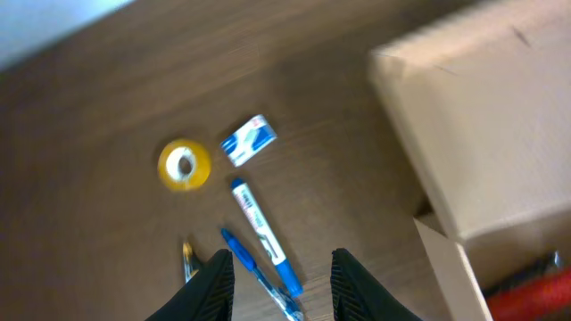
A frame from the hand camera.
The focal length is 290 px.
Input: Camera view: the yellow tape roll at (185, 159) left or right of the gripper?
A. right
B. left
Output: B
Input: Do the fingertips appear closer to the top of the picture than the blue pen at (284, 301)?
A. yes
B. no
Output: A
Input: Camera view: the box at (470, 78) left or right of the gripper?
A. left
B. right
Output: B
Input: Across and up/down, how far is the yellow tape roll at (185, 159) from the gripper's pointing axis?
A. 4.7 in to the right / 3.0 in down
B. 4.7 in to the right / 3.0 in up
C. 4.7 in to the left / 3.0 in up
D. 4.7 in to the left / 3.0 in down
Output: D
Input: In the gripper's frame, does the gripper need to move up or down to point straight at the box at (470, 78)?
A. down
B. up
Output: B
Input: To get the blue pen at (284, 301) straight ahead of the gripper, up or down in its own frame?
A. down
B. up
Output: A
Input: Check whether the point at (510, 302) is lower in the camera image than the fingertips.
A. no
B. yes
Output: B
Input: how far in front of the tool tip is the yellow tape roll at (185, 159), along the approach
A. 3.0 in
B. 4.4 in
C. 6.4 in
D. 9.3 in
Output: D
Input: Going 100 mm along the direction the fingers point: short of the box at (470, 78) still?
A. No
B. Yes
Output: B
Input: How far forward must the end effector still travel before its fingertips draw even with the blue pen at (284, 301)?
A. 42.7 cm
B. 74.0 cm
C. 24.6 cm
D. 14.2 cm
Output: D
